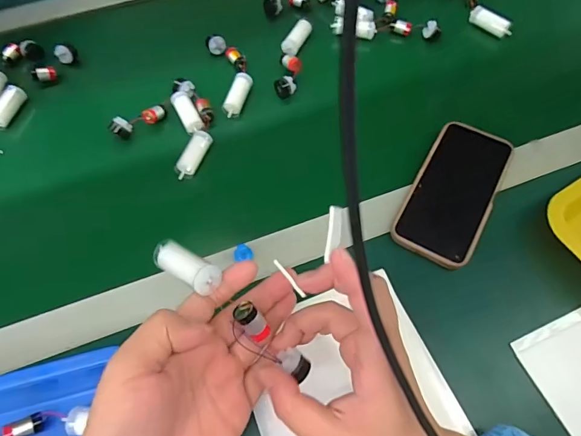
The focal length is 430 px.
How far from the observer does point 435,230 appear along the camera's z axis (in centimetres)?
41.2

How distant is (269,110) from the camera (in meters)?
0.513

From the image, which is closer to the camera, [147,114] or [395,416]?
[395,416]

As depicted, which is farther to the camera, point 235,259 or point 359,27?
point 359,27

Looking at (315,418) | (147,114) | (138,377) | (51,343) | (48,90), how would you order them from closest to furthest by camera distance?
(138,377)
(315,418)
(51,343)
(147,114)
(48,90)

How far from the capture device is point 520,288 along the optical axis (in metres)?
0.383

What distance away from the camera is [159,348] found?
230 mm

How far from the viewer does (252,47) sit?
1.806 feet

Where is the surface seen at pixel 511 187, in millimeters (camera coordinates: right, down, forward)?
(221, -30, 425)

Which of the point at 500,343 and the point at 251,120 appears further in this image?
the point at 251,120

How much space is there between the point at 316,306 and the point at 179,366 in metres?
0.098

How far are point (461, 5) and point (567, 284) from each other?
0.411 meters

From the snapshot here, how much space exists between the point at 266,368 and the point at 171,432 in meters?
0.069

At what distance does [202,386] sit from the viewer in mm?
259

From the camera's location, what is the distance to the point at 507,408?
0.349 metres

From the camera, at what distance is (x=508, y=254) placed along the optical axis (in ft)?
1.289

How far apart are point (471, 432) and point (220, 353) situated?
0.215m

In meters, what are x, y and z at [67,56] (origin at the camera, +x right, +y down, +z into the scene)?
(-0.280, -0.203, 0.535)

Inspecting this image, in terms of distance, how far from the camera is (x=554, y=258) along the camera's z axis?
1.262 ft

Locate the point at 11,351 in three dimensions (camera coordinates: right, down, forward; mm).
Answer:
(-270, 129, 413)

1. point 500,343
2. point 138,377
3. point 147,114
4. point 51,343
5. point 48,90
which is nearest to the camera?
point 138,377

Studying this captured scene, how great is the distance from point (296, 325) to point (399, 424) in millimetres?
89

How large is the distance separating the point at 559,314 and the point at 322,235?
0.218 metres
